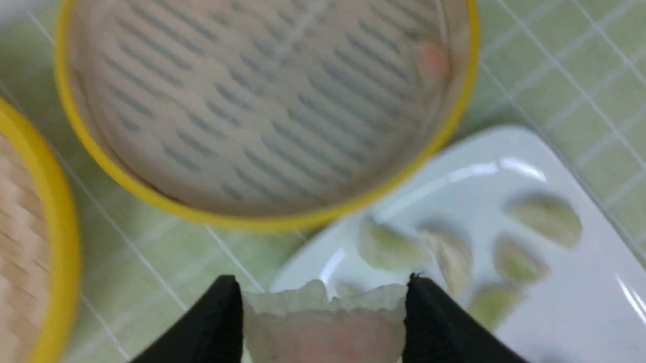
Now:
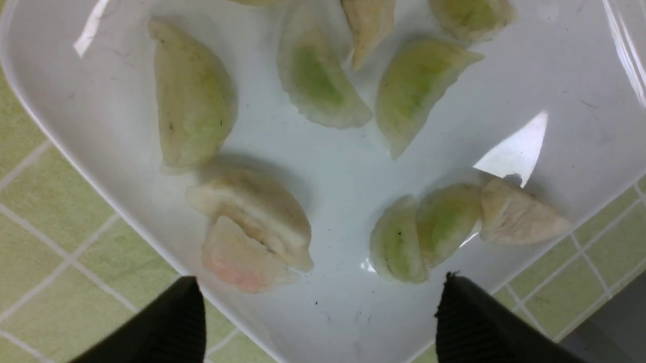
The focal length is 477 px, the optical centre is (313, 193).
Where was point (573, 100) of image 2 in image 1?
[603, 317]
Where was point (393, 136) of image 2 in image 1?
hidden
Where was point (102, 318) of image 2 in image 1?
out of view
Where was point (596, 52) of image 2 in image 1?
[613, 286]
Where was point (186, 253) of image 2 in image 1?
out of view
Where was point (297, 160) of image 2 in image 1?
hidden
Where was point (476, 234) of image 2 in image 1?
out of view
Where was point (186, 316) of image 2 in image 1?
on the gripper
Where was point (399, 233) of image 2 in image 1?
out of view
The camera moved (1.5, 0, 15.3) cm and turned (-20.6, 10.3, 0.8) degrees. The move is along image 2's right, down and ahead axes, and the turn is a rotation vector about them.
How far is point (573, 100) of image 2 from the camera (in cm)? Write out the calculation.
Same point in image 1: (603, 317)
Lens distortion: small
Without the rotation = (603, 317) rotated by (20.6, -10.3, -0.8) degrees = (491, 136)
Shift in x = 491 − 573 = -82 px
Pixels from centre = 491 − 313 = 178 px
Depth = (focal length × move right − pixels from centre × move ahead) ÷ shift = (477 × 1.5 − 178 × 15.3) ÷ (-82) = (715.5 − 2723.4) ÷ (-82) = -2007.9 ÷ (-82) = 24.5 cm
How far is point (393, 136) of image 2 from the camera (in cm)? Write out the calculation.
Same point in image 1: hidden, so can't triangulate
Estimated depth ≈ 21.0 cm
